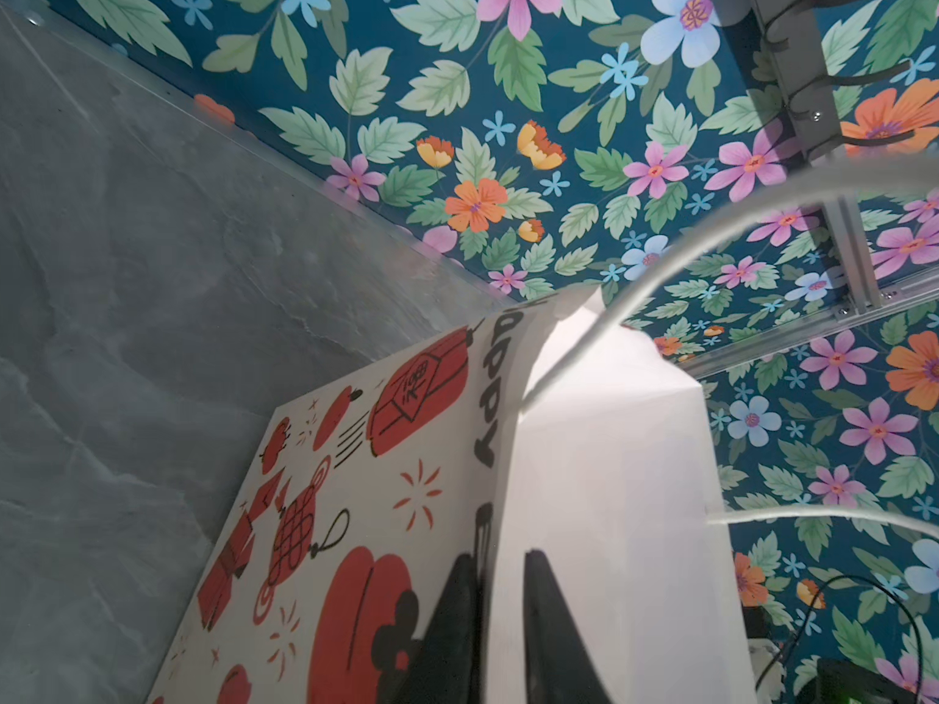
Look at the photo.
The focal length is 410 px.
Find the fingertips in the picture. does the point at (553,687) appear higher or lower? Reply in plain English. The point at (553,687) is lower in the picture.
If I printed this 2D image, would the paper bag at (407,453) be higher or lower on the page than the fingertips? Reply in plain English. In the 2D image, the paper bag at (407,453) appears higher than the fingertips.
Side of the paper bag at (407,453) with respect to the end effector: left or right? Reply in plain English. Compared with the jaws, the paper bag at (407,453) is off to the left.
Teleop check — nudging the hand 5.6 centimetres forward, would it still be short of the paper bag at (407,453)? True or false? False.
